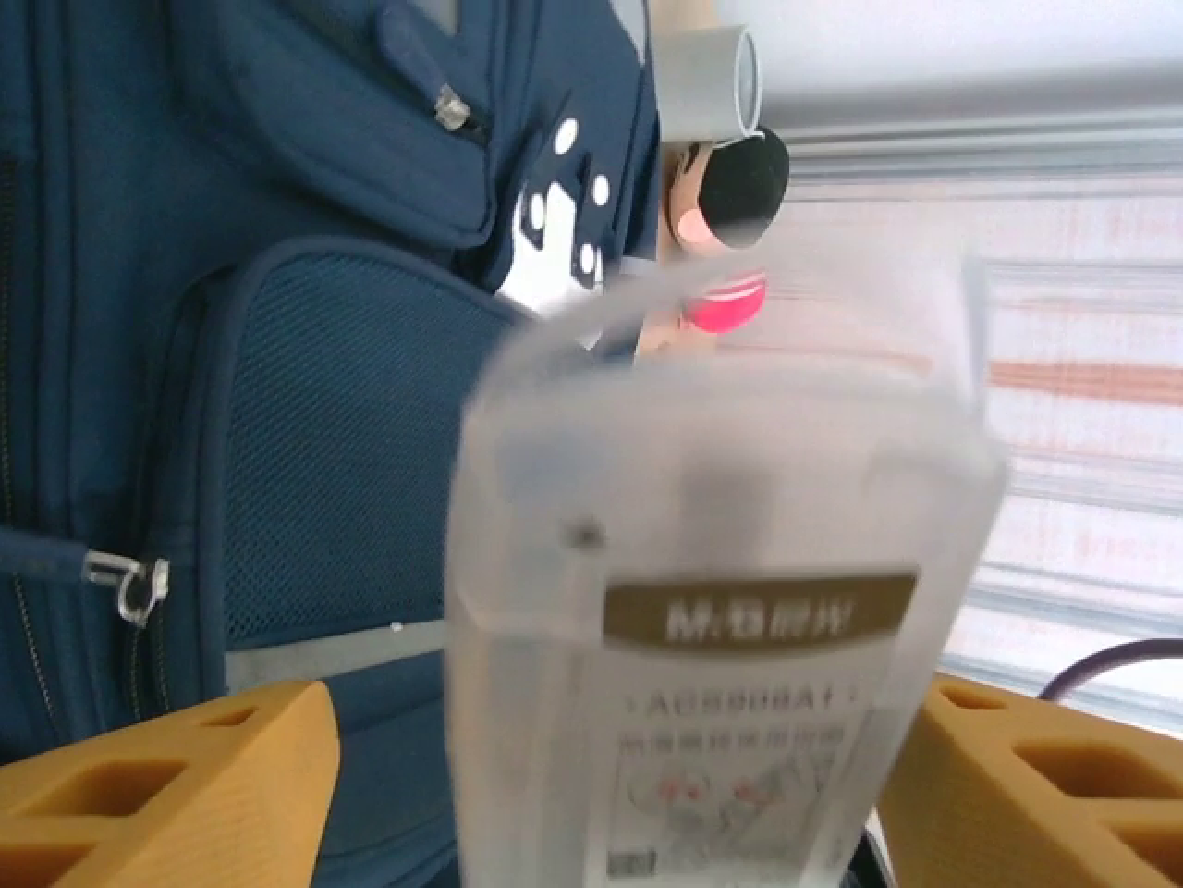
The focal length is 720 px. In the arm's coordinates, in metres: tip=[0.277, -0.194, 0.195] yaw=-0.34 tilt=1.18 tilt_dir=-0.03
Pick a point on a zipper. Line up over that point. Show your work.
Zipper: pixel (47, 702)
Going straight down, the gripper lands at: (108, 586)
Error right in the image: about -0.005 m
Error up in the image: about -0.025 m
Image right, in the arm's axes = (cos(yaw), sin(yaw)) = (cos(-0.34), sin(-0.34)) = (0.943, -0.333)
Image up, in the arm's axes = (-sin(yaw), cos(yaw)) = (0.333, 0.943)
Move = error right * image right + error up * image up = -0.005 * (0.943, -0.333) + (-0.025) * (0.333, 0.943) = (-0.013, -0.022) m
New position = tip + move = (0.277, -0.194) + (-0.013, -0.022) = (0.264, -0.216) m
Distance to move = sqrt((-0.013)^2 + (-0.022)^2) = 0.026 m
Lined up before moving (within 0.02 m)? 0.026 >= 0.02, so no
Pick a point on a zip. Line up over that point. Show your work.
Zip: pixel (403, 65)
Going straight down, the gripper lands at: (108, 586)
Error right in the image: about 0.098 m
Error up in the image: about 0.119 m
Image right, in the arm's axes = (cos(yaw), sin(yaw)) = (cos(-0.34), sin(-0.34)) = (0.943, -0.333)
Image up, in the arm's axes = (-sin(yaw), cos(yaw)) = (0.333, 0.943)
Move = error right * image right + error up * image up = 0.098 * (0.943, -0.333) + 0.119 * (0.333, 0.943) = (0.132, 0.080) m
New position = tip + move = (0.277, -0.194) + (0.132, 0.080) = (0.409, -0.114) m
Distance to move = sqrt(0.132^2 + 0.080^2) = 0.154 m
Lined up before moving (within 0.02 m)? 0.154 >= 0.02, so no
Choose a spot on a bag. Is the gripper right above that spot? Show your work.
Bag: pixel (285, 211)
Going straight down, the gripper lands at: (108, 586)
Error right in the image: about 0.057 m
Error up in the image: about 0.074 m
Image right, in the arm's axes = (cos(yaw), sin(yaw)) = (cos(-0.34), sin(-0.34)) = (0.943, -0.333)
Image up, in the arm's axes = (-sin(yaw), cos(yaw)) = (0.333, 0.943)
Move = error right * image right + error up * image up = 0.057 * (0.943, -0.333) + 0.074 * (0.333, 0.943) = (0.078, 0.051) m
New position = tip + move = (0.277, -0.194) + (0.078, 0.051) = (0.355, -0.143) m
Distance to move = sqrt(0.078^2 + 0.051^2) = 0.093 m
Lined up (within 0.02 m)? 0.093 >= 0.02, so no
